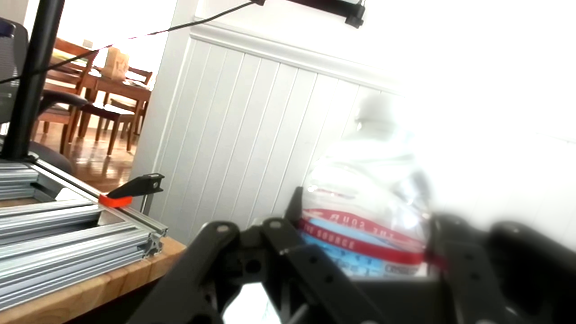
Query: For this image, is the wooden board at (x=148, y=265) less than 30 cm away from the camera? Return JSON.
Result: {"value": false}
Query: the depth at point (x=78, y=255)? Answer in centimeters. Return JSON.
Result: {"value_cm": 32.0}
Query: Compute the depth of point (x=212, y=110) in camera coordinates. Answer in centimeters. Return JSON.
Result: {"value_cm": 147.2}
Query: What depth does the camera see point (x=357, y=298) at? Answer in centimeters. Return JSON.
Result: {"value_cm": 7.6}
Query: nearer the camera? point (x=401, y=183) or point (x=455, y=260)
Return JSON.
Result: {"value": "point (x=455, y=260)"}
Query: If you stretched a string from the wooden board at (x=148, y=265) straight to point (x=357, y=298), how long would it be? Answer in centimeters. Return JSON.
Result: {"value_cm": 39.8}
